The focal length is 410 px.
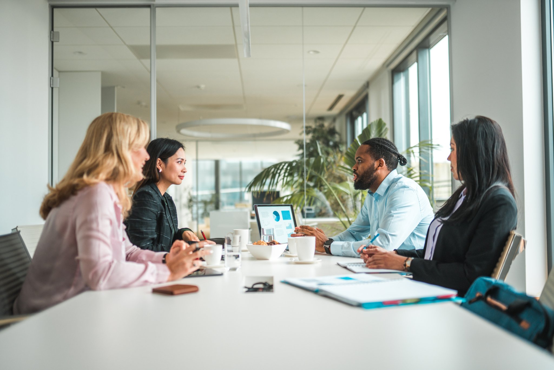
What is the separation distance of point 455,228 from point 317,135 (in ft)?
10.6

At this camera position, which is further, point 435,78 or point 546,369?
point 435,78

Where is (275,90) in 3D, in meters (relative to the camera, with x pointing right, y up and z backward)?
(-0.02, 1.03, -4.50)

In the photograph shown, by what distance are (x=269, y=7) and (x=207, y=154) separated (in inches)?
65.7

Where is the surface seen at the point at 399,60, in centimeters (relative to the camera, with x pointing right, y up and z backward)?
(145, 148, -489)

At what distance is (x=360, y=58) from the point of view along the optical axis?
15.9ft

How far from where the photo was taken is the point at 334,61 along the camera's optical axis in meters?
4.71

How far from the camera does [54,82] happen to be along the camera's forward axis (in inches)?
154

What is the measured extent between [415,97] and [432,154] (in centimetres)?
85

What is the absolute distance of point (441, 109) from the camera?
4.27m

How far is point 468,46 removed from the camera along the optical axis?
359 cm

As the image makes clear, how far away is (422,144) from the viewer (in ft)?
13.6

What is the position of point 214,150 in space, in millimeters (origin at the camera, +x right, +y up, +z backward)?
(-691, 378, -4531)

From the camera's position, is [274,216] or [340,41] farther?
[340,41]

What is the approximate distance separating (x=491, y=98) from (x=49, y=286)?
3.27 meters

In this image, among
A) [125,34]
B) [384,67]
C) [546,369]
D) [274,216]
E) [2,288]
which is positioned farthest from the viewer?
[384,67]

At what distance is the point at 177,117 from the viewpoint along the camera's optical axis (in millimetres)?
4289

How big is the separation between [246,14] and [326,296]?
194 cm

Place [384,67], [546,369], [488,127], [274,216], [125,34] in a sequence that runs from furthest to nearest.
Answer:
[384,67], [125,34], [274,216], [488,127], [546,369]

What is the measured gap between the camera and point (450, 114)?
3984mm

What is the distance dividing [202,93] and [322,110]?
140 centimetres

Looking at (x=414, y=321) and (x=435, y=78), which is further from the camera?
(x=435, y=78)

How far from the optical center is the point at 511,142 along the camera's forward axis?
3010mm
